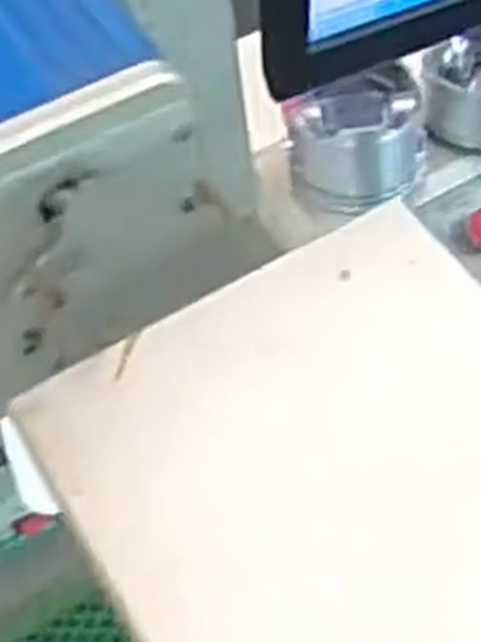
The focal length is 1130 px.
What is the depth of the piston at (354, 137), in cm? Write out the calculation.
Endpoints: (355, 74), (355, 214)
Physical size ≈ 9.0 cm
Size in the image = 214 − 74 = 140 px
Distance from the camera = focal length × physical size / size in the image = 1130 × 9.0 / 140 = 72.6 cm
